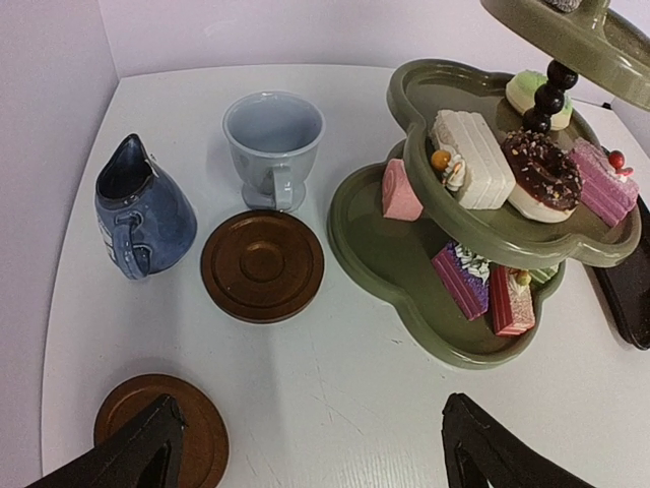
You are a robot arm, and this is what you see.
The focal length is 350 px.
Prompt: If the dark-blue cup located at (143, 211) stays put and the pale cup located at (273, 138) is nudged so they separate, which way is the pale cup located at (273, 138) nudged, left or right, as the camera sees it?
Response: right

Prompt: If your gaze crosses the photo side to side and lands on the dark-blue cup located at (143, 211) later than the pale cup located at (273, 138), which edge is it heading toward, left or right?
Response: left

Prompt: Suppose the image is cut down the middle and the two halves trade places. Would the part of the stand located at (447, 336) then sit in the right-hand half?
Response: no

